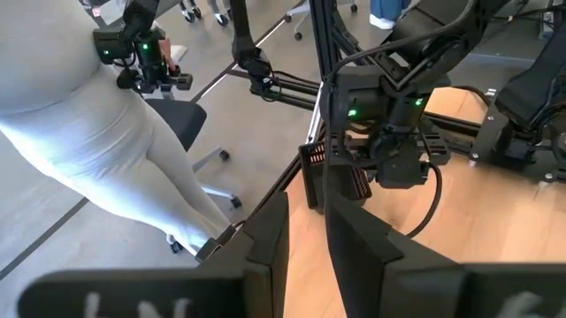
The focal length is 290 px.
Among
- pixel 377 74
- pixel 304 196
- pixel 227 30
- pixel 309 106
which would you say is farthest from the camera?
pixel 227 30

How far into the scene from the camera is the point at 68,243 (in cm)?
167.6

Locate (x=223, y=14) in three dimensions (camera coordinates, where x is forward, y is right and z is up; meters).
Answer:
(3.253, -0.696, 1.638)

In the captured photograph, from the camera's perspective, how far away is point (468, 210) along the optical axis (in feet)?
1.621

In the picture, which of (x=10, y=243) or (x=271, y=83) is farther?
(x=10, y=243)

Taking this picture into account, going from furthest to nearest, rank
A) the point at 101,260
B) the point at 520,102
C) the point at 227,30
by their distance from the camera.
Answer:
1. the point at 227,30
2. the point at 101,260
3. the point at 520,102

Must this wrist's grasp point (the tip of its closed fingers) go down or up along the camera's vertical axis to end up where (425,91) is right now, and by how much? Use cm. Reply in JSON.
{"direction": "up", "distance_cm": 9.3}

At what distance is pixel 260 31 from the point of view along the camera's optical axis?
9.811 feet

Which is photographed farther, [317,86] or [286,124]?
[286,124]

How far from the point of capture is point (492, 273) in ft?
0.113

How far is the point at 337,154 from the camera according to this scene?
40.8cm

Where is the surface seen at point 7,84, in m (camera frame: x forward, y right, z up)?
(0.453, -0.444, 0.117)

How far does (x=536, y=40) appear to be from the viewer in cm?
188.4

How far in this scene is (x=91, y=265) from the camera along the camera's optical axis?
1.534 metres

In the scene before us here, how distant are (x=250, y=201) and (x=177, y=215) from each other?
32.27 inches

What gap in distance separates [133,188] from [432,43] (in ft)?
2.293

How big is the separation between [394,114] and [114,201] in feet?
2.248

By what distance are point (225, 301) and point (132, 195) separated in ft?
2.552

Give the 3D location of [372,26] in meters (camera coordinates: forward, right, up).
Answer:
(2.479, 0.777, 1.140)

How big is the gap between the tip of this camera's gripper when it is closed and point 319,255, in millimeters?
435

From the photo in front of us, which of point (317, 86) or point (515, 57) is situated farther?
point (515, 57)

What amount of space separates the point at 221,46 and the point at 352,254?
123.11 inches

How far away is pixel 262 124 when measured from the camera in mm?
2030

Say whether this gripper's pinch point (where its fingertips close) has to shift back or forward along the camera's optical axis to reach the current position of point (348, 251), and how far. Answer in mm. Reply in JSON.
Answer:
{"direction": "back", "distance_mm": 28}

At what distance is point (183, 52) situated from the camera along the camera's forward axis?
2873 mm

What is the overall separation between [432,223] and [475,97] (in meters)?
0.347

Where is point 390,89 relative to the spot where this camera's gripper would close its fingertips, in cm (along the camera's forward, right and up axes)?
(20.8, 10.8, 9.4)
